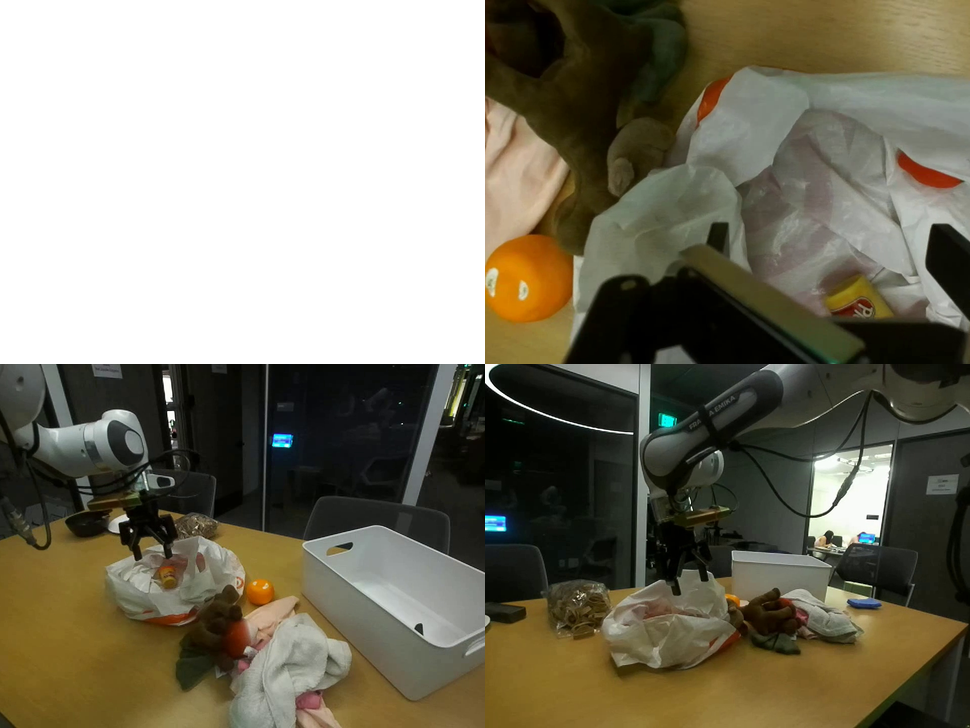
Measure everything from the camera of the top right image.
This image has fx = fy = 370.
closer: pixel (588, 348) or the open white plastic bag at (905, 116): Pixel (588, 348)
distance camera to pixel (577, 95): 26.3cm
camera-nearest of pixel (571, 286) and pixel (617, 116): Pixel (617, 116)
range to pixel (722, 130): 25.7cm
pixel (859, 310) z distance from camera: 26.7cm
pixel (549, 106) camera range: 25.4cm
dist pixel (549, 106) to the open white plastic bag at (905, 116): 22.6cm
